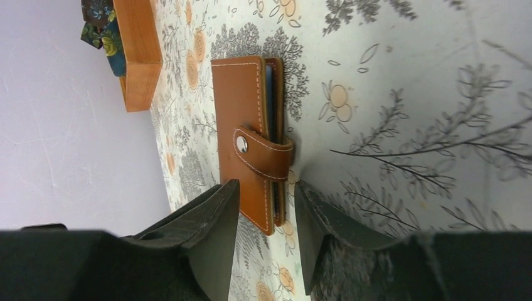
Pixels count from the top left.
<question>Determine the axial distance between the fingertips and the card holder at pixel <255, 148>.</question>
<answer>Looks like 1.5 cm.</answer>
